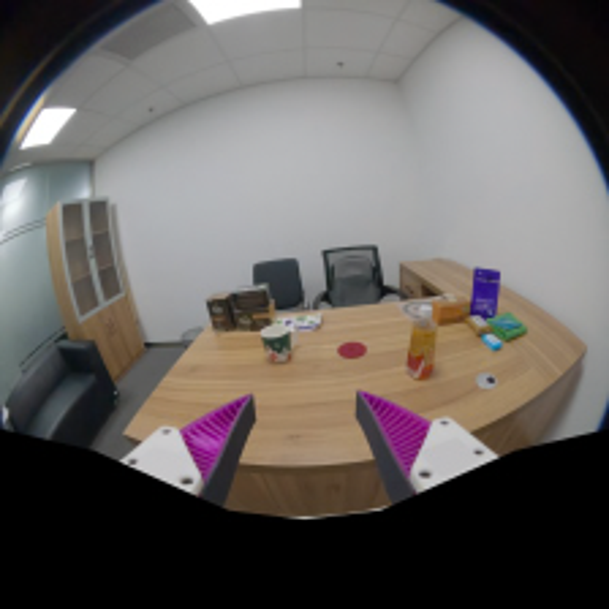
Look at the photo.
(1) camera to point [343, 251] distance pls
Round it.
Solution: Its depth is about 170 centimeters.
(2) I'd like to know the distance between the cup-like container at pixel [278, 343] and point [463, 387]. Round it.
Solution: Roughly 52 centimeters in a straight line.
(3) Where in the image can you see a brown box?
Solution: [240, 308]
